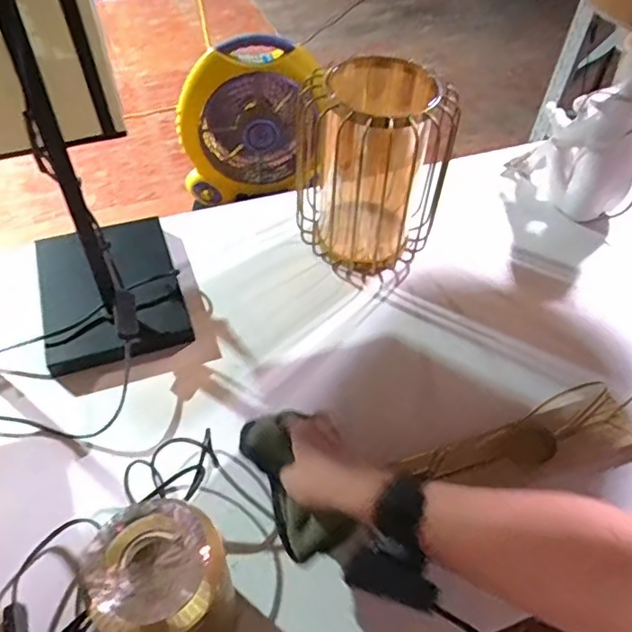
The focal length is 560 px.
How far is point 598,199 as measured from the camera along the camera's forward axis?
1083 mm

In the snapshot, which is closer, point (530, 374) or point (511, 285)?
point (530, 374)

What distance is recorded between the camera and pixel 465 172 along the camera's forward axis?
122.5 cm

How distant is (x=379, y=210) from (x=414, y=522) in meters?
0.548

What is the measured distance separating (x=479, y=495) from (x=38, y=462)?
1.686 feet

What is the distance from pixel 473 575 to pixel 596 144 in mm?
859

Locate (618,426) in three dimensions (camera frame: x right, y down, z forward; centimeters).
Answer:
(38.5, 14.1, 71.6)

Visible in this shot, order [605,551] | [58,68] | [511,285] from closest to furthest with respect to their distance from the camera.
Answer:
1. [605,551]
2. [58,68]
3. [511,285]

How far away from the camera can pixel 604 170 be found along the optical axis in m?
1.039

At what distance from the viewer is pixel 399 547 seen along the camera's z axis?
439 mm

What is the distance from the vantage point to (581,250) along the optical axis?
1.176 m

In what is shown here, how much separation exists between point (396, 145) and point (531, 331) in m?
0.355

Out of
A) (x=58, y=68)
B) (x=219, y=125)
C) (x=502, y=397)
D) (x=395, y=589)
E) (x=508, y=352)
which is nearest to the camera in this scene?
(x=395, y=589)

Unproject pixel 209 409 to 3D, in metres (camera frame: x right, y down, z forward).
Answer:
(-0.134, 0.118, 0.708)

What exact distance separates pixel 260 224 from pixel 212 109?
595mm

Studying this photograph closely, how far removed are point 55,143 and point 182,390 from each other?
1.078 ft

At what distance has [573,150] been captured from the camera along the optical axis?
3.412ft

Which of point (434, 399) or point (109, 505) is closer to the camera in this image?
point (109, 505)

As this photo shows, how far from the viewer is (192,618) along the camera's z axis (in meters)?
0.388

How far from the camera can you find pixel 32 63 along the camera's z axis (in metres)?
0.491

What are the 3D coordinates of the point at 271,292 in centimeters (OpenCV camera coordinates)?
(-6.9, -3.7, 86.9)

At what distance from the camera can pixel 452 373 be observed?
77.6 centimetres

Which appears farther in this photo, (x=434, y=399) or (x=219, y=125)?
(x=219, y=125)
